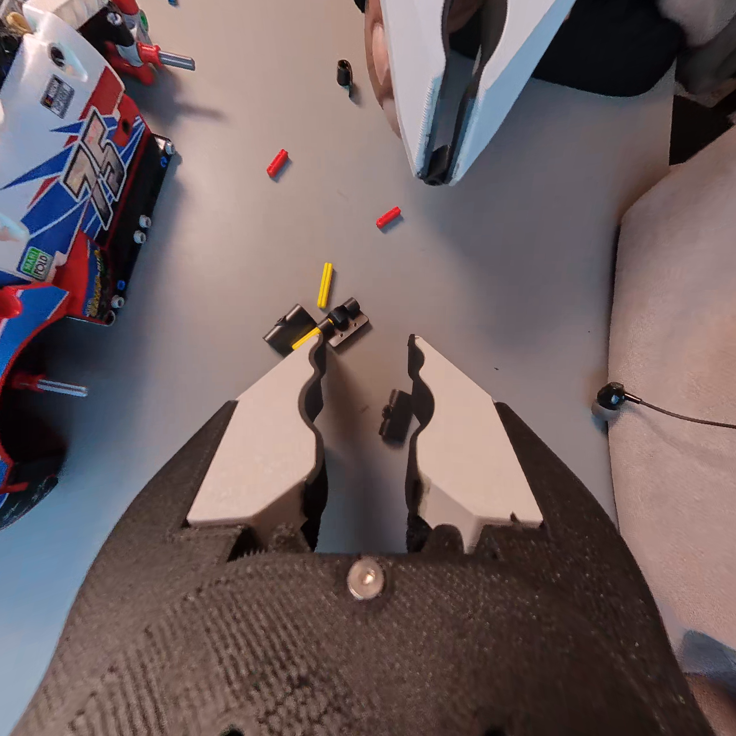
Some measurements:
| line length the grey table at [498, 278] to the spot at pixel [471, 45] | 14.2 centimetres |
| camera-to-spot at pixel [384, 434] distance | 15.3 centimetres |
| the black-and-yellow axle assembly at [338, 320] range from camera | 15.3 centimetres |
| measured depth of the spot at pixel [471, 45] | 18.5 centimetres |
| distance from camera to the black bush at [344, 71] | 16.6 centimetres |
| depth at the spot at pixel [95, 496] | 13.3 centimetres |
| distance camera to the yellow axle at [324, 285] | 15.7 centimetres |
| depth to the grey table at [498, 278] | 18.0 centimetres |
